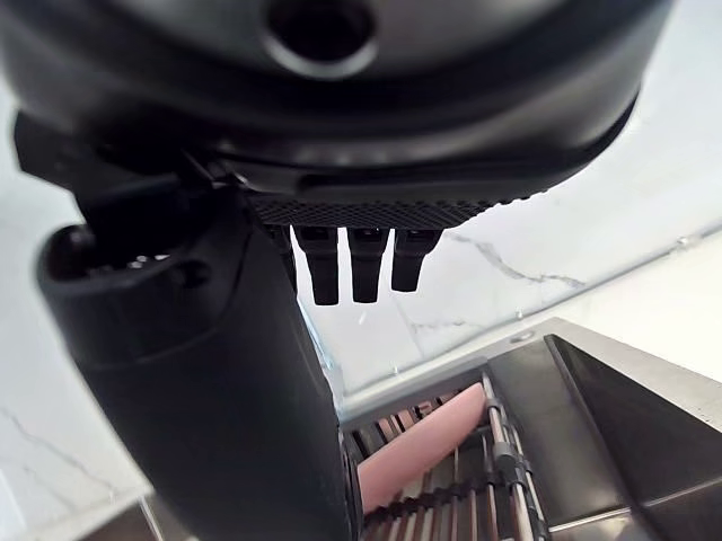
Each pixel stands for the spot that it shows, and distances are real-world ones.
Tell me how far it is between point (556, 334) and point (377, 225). 32 centimeters
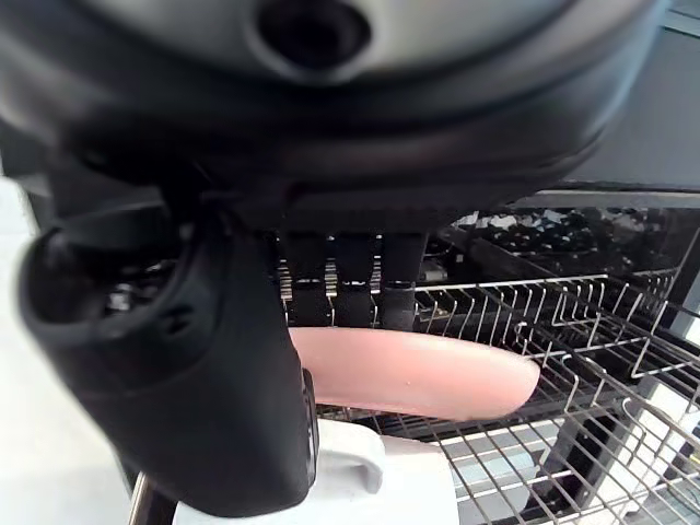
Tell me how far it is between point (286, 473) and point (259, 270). 5 centimeters
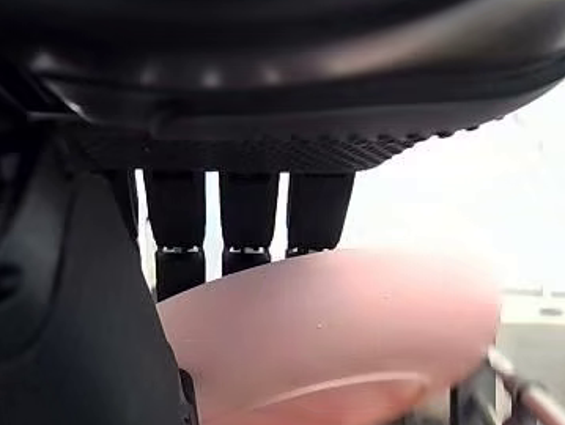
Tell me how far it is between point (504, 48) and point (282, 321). 9 centimeters
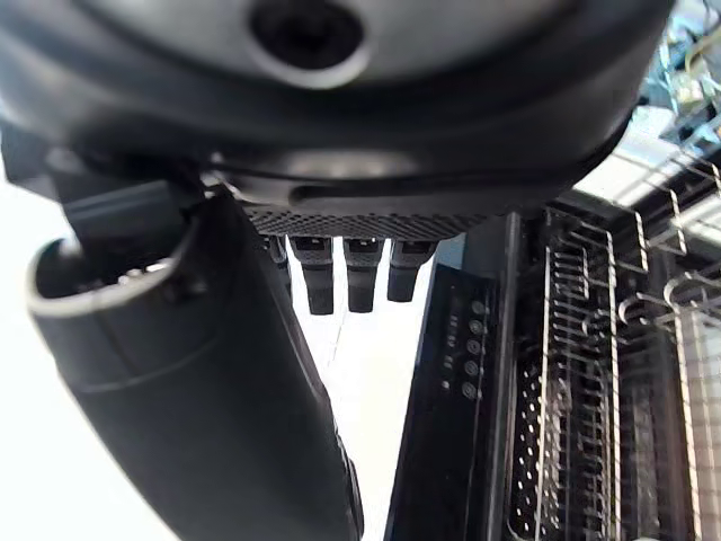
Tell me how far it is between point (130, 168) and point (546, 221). 57 centimeters
